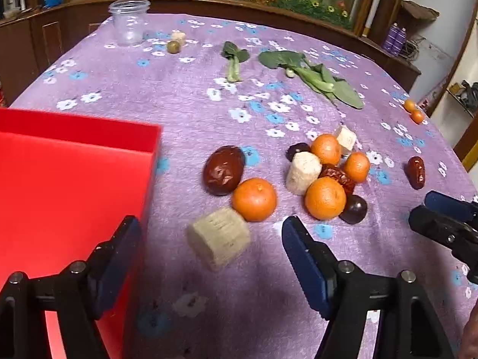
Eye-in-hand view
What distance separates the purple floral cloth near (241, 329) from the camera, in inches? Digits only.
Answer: 4.6
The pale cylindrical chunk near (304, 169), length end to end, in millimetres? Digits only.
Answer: 39
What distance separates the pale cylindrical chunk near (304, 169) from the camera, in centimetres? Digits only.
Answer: 18.4
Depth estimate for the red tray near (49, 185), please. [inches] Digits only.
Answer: 6.3
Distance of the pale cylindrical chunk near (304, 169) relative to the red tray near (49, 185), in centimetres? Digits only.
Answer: 21.6
